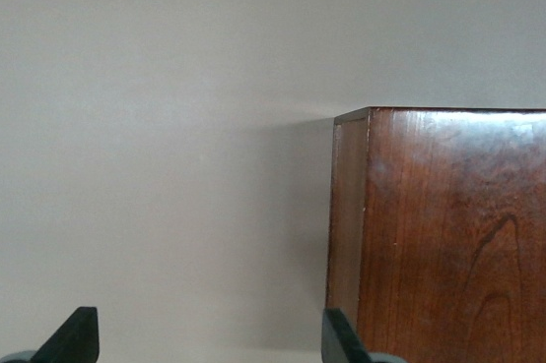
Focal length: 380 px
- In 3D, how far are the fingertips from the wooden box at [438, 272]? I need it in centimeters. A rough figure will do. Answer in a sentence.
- It measures 36 centimeters.
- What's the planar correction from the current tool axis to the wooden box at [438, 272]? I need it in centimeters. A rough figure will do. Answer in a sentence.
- You'd move 24 centimeters to the right and 6 centimeters down.
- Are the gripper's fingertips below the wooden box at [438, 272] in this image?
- Yes.
